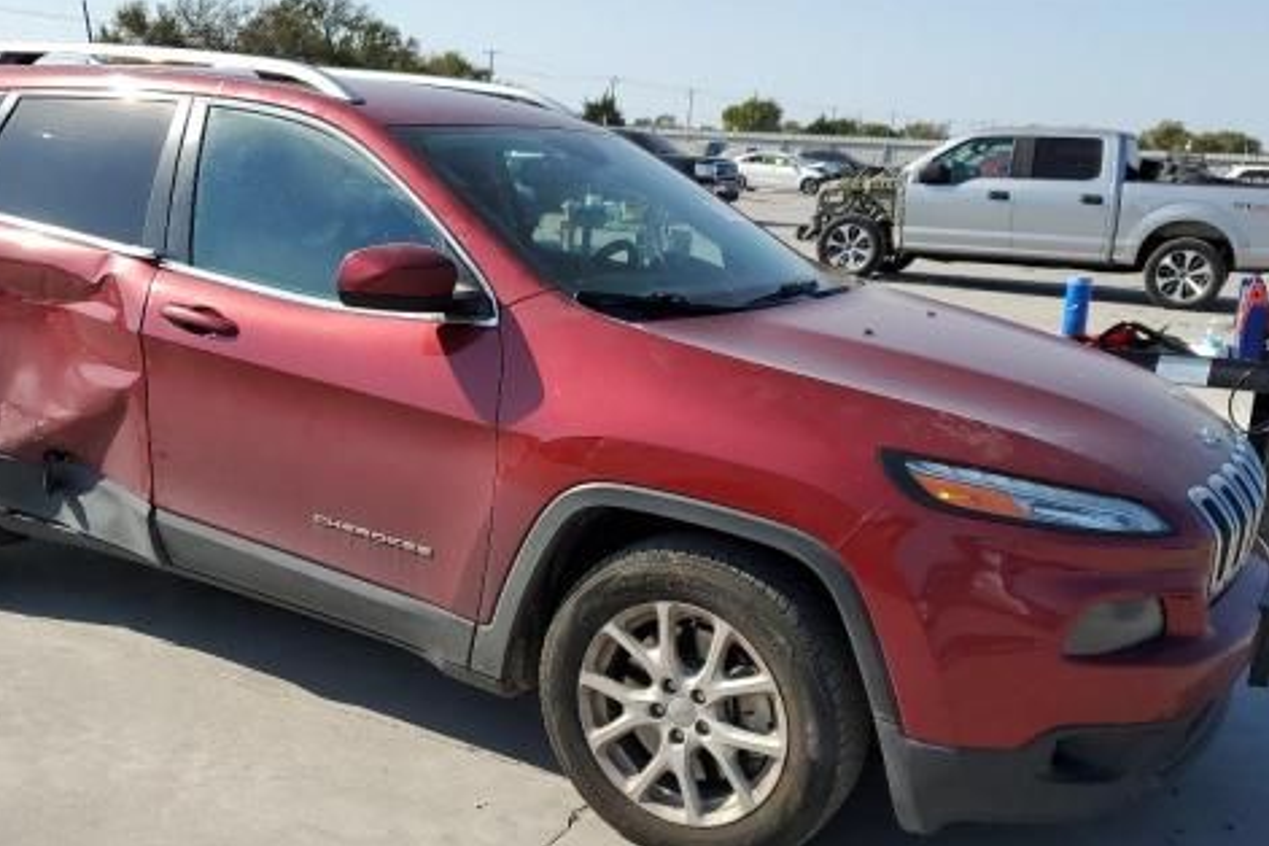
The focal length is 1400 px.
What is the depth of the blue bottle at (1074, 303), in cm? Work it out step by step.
Edge pixels: (1081, 275), (1071, 338)
Real size ≈ 27.7 cm
Apparent size = √((1081 - 1071)² + (338 - 275)²) = 64 px
Depth = focal length · real size / apparent size = 1400 · 27.7 / 64 = 605.9 cm
